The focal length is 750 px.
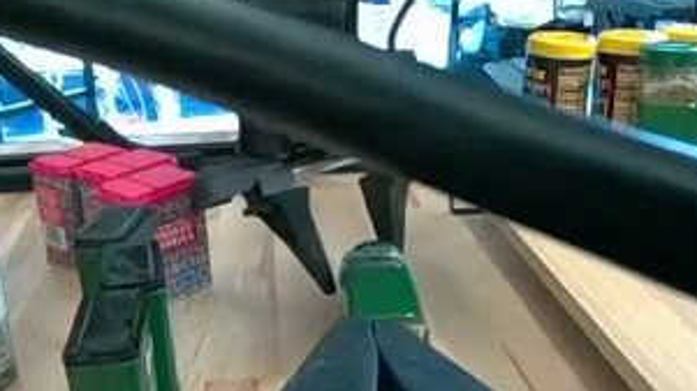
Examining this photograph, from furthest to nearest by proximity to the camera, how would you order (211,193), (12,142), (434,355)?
(12,142) > (211,193) > (434,355)

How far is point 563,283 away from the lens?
454mm

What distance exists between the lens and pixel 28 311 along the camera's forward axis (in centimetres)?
49.8

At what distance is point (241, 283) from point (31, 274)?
0.552 ft

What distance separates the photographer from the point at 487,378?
0.417 m

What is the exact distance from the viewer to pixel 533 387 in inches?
16.06

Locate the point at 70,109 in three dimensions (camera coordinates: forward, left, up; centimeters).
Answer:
(72.3, 27.4, 8.4)

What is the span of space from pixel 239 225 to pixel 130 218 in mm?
311

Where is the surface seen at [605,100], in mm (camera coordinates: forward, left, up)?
(583, -192, 71)

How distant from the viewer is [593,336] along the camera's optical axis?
41.4 centimetres

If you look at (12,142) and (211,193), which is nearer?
(211,193)

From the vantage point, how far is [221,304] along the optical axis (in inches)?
19.69

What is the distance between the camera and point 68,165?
53.9 cm

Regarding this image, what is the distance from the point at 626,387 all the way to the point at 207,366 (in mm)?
231

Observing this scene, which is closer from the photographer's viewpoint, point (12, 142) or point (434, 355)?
point (434, 355)

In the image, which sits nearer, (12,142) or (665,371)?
(665,371)

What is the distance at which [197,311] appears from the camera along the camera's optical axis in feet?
1.620

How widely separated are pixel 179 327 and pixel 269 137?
136 mm

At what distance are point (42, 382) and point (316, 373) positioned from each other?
385 mm

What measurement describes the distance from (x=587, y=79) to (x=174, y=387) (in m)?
0.383

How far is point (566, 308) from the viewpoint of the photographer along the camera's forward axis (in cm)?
44.9

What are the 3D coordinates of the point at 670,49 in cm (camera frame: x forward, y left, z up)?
(53.1, -21.8, 9.9)

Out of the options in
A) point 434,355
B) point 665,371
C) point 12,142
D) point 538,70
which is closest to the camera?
point 434,355
